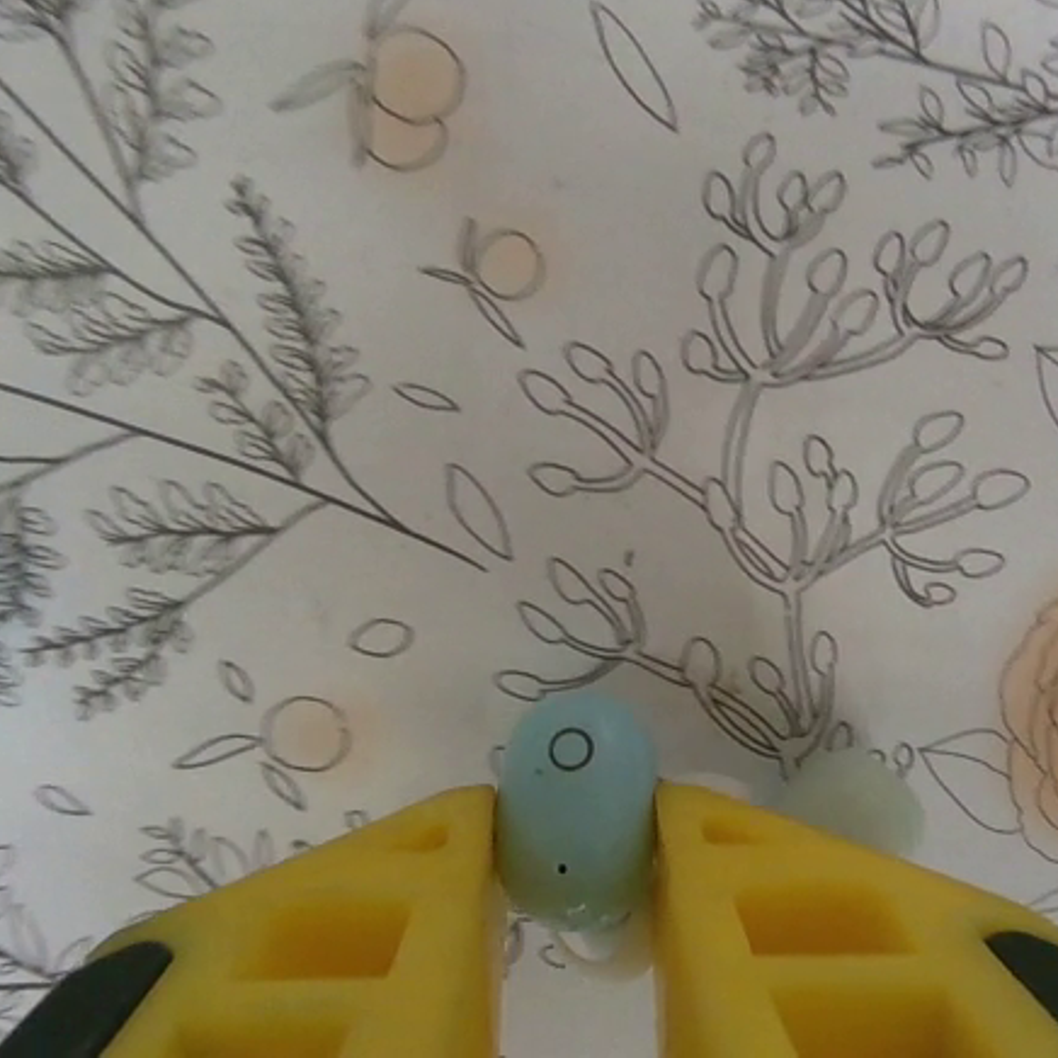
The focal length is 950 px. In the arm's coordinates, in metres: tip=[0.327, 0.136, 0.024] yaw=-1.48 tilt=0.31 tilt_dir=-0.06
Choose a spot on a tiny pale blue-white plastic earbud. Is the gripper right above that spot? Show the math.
Tiny pale blue-white plastic earbud: pixel (581, 765)
Going straight down, the gripper lands at: (574, 835)
Offset right in the image ≈ 0.000 m
Offset up in the image ≈ 0.008 m
Image right, in the arm's axes = (cos(yaw), sin(yaw)) = (cos(-1.48), sin(-1.48)) = (0.091, -0.996)
Image up, in the arm's axes = (-sin(yaw), cos(yaw)) = (0.996, 0.091)
Move = offset right × image right + offset up × image up = 0.000 × (0.091, -0.996) + 0.008 × (0.996, 0.091) = (0.008, 0.001) m
New position = tip + move = (0.327, 0.136) + (0.008, 0.001) = (0.335, 0.137) m
Length of the move = √(0.008² + 0.001²) = 0.008 m
Lined up (within 0.02 m)? 0.008 < 0.02, so yes
